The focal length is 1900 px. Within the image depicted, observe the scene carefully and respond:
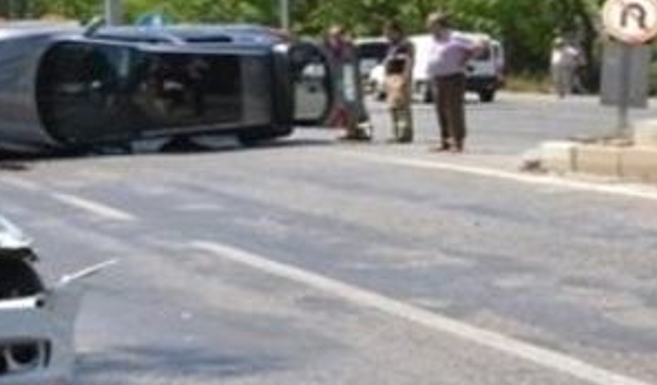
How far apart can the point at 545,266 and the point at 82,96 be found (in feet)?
46.5

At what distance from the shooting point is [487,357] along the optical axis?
829 centimetres

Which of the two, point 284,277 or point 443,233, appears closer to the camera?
point 284,277

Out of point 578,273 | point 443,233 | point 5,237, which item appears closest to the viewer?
point 5,237

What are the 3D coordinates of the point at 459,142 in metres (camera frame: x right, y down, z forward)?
(1.54, -0.59, 22.40)

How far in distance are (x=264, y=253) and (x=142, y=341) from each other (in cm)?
352

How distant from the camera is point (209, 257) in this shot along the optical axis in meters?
12.4

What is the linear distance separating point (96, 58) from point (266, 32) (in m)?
2.56

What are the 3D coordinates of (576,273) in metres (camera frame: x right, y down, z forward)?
(1.43, 0.47, 10.90)

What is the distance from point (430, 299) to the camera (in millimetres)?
10089

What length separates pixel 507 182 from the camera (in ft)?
56.5

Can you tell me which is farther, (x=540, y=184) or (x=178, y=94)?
(x=178, y=94)

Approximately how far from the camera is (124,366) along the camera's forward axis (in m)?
8.42

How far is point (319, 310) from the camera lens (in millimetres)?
9834

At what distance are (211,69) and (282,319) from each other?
15.7 m

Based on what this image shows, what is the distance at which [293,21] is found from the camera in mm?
73049

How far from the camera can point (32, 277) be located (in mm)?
6990

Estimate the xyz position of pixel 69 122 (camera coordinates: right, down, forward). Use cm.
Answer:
(-332, -90, 2451)

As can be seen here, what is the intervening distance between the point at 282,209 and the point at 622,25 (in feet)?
15.6

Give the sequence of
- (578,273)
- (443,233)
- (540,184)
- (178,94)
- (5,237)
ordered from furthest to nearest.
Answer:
(178,94)
(540,184)
(443,233)
(578,273)
(5,237)

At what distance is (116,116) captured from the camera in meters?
24.8

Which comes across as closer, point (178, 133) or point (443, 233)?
point (443, 233)

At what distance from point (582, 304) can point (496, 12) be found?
46990 mm
